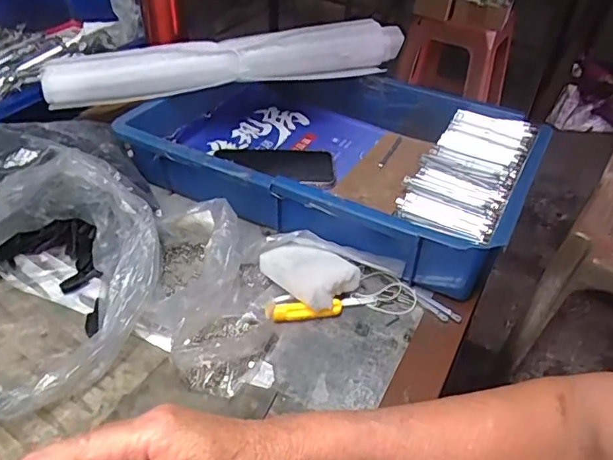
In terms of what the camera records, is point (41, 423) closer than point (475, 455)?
No

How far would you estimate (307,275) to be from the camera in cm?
48.9

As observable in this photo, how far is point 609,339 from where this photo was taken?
1.194 metres

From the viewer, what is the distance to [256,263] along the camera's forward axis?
0.514 meters

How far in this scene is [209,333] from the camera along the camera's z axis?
0.452m

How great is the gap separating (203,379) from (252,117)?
1.361 feet

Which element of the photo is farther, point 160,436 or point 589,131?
point 589,131

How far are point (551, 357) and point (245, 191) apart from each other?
3.127ft

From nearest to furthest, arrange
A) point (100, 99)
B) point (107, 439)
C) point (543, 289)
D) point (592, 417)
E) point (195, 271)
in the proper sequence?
point (107, 439) → point (592, 417) → point (195, 271) → point (100, 99) → point (543, 289)

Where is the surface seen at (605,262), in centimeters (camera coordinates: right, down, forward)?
(50.6, 5.5, 88.4)

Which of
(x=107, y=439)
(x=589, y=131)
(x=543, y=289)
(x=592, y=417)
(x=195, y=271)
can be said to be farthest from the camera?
(x=589, y=131)

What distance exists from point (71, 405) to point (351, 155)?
0.427 m

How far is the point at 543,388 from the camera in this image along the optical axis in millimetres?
318

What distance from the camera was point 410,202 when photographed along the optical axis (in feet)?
1.851

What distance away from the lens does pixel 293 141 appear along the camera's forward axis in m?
0.701

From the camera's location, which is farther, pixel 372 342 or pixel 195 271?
pixel 195 271

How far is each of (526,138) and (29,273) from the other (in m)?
0.537

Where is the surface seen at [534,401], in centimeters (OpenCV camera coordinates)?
(13.4, 10.1, 30.9)

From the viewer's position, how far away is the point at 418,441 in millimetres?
299

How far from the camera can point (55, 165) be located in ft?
1.497

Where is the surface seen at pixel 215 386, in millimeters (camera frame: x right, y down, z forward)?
(-71, 124, 420)

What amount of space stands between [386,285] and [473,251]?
98mm

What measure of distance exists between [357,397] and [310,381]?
0.132ft
